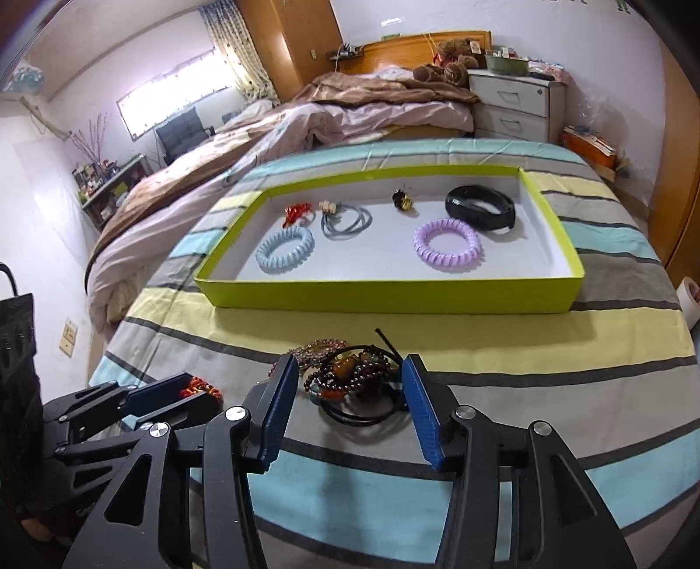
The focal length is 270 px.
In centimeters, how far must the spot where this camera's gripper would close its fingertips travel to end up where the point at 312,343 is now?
4.6

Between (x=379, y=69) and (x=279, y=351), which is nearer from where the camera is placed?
(x=279, y=351)

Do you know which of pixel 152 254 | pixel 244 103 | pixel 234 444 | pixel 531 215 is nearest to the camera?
pixel 234 444

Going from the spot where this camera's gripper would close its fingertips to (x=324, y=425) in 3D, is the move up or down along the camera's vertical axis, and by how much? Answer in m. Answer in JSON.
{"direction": "down", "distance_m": 0.035}

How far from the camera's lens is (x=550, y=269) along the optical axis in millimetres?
157

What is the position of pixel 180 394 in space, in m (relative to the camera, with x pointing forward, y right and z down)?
(0.147, -0.113, 0.068)

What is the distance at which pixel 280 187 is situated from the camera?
284 millimetres

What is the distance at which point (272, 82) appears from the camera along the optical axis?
6.749ft

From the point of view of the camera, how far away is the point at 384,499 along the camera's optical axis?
9.9 centimetres

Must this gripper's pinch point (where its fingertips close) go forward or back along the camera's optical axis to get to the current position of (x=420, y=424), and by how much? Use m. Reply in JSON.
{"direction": "back", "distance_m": 0.045}

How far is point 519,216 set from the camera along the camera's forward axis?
20.2cm

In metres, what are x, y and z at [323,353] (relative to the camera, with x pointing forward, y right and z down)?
(0.153, -0.014, 0.035)

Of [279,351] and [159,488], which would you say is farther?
[279,351]

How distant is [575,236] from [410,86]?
132.0 centimetres

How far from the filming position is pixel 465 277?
0.567 feet

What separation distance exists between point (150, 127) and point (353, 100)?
2401 mm

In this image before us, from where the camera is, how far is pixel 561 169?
9.52 inches

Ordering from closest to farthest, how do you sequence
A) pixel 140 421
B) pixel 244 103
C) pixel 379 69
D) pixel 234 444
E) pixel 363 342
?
pixel 234 444, pixel 140 421, pixel 363 342, pixel 379 69, pixel 244 103

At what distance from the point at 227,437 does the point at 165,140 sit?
290.2 cm

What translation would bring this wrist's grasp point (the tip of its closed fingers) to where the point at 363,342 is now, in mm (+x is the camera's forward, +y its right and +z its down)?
(34, 9, -7)

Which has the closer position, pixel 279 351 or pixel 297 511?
pixel 297 511

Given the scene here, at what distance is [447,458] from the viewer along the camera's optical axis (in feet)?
0.20

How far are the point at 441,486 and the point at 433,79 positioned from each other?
1518 mm

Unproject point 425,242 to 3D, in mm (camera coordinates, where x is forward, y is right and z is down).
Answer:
(200, 60, -40)

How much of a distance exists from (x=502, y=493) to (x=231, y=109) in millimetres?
3199

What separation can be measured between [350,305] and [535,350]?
0.12m

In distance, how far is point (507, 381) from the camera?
12.2cm
